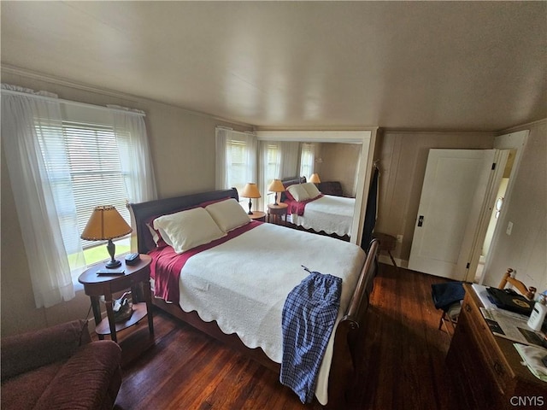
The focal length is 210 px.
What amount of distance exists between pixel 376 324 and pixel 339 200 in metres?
2.43

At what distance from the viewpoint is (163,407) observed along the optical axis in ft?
4.74

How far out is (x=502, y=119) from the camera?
2189mm

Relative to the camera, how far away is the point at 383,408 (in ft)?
4.91

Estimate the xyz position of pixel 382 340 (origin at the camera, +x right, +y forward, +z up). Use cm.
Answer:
(108, 210, -134)

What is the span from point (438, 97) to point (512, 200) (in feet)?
5.57

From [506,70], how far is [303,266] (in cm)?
180

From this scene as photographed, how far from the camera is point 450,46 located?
0.90 m

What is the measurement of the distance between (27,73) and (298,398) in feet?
9.98

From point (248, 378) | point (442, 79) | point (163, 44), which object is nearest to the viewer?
point (163, 44)

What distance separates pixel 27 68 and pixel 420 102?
9.78ft

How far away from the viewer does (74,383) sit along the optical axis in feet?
3.64

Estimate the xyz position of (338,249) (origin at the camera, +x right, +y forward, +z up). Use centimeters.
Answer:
(74, 239, -51)

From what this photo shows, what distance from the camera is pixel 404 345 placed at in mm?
2043

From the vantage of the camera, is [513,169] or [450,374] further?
[513,169]

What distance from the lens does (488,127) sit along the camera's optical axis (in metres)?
2.71

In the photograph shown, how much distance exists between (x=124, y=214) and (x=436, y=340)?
3437 mm

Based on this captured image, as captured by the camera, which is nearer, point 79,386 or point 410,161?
point 79,386

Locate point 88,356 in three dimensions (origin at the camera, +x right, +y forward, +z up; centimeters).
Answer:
(-110, 126, -90)

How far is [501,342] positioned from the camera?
3.75 ft

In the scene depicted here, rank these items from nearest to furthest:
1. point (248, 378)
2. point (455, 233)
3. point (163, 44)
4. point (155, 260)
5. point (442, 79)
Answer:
point (163, 44)
point (442, 79)
point (248, 378)
point (155, 260)
point (455, 233)

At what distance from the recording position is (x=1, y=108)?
1.41 metres

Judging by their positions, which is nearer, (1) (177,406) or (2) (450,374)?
(1) (177,406)
